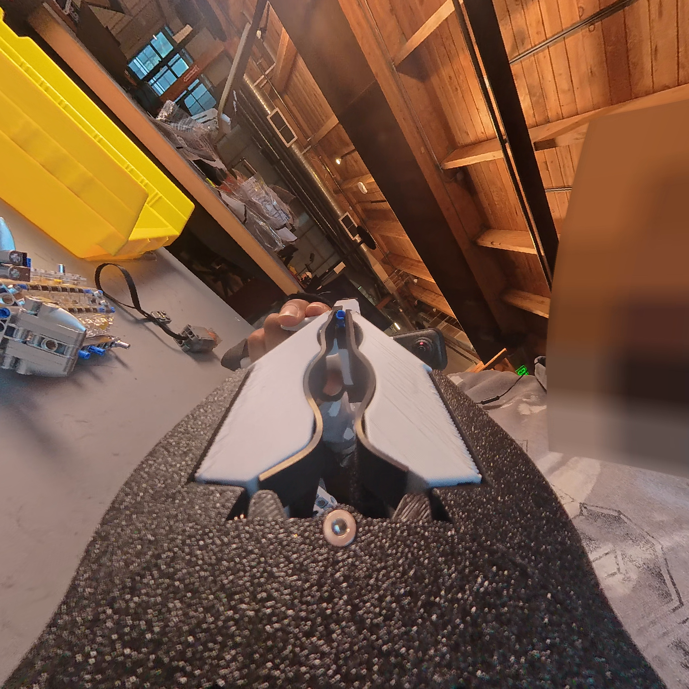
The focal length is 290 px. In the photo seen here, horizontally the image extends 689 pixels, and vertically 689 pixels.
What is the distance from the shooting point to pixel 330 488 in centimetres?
34.7

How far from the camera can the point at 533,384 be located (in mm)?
407

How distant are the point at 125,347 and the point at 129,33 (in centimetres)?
749.6

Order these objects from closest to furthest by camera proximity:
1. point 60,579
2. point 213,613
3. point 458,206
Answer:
point 213,613 < point 60,579 < point 458,206

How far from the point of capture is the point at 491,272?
4705mm

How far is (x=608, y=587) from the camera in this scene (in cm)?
20.9

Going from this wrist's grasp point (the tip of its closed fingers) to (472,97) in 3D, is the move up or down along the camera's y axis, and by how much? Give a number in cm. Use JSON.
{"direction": "up", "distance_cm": 259.6}

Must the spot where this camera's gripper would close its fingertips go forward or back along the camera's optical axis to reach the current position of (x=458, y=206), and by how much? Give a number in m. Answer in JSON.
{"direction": "forward", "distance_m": 3.996}

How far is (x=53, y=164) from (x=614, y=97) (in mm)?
3380

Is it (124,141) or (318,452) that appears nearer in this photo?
(318,452)

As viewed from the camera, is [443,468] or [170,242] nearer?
[443,468]

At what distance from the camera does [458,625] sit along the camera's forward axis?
41 millimetres

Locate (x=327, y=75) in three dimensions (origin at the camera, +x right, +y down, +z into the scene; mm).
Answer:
(-196, -3156, 3397)

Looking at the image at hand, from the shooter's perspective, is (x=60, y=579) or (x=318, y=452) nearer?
(x=318, y=452)

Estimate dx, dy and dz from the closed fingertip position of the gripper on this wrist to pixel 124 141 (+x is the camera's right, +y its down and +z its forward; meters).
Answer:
(-0.315, -0.277, 0.262)

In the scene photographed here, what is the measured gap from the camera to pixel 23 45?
35.7 cm

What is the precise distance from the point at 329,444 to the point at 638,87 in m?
3.255

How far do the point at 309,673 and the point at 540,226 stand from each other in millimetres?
3806

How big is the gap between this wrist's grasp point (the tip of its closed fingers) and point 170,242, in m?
0.435

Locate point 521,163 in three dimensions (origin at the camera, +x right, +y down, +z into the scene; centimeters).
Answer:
(161.2, -164.8, 262.6)

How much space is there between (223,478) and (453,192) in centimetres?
478.1

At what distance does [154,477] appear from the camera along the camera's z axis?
0.064 m

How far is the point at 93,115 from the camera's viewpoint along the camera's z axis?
0.396 metres

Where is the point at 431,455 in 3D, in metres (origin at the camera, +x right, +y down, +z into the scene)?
(0.021, 0.027, 0.069)

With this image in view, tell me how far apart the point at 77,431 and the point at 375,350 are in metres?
0.191

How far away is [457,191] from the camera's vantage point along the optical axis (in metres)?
4.040

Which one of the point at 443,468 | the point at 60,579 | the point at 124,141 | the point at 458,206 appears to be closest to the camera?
the point at 443,468
